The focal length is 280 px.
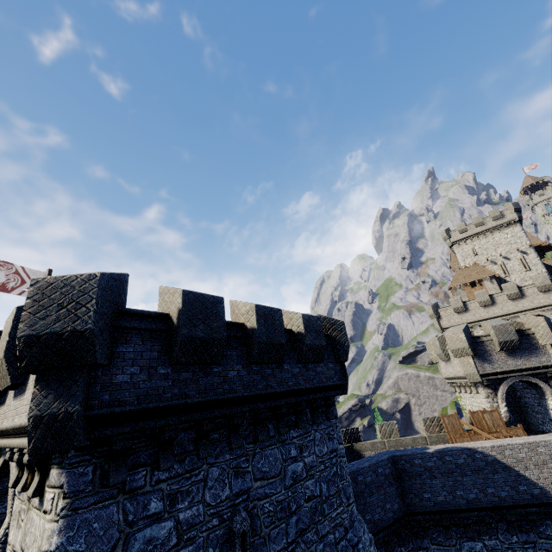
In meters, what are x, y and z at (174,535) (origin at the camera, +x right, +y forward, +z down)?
(-2.15, 5.86, 5.50)

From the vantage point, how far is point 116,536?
516 cm

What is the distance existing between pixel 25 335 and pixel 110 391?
71.8 inches

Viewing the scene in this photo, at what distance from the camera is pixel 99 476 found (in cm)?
529

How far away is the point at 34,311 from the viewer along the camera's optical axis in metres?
5.24

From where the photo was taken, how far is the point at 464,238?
4978 centimetres

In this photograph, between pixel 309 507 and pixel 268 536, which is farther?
pixel 309 507

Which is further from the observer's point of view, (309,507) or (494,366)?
(494,366)

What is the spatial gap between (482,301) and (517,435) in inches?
902

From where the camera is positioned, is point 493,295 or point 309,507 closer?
point 309,507

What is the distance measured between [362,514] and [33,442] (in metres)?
14.2

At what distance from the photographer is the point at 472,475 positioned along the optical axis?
562 inches

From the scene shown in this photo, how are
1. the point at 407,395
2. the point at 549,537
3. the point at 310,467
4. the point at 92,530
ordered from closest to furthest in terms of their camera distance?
the point at 92,530 → the point at 310,467 → the point at 549,537 → the point at 407,395

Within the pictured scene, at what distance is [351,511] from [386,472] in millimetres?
5532

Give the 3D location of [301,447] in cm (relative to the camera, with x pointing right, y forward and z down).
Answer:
(88, 949, 589)

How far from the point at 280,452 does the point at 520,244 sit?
54.4m

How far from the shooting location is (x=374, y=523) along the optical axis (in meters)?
13.0

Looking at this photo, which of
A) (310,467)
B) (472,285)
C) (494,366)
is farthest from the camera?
(472,285)

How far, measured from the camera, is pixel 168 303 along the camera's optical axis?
7.26 m

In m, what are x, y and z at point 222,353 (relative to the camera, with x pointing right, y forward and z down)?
(-1.42, 7.39, 2.07)

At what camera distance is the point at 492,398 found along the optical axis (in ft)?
62.6

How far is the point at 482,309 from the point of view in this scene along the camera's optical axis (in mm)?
36000

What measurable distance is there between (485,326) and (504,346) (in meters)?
1.73
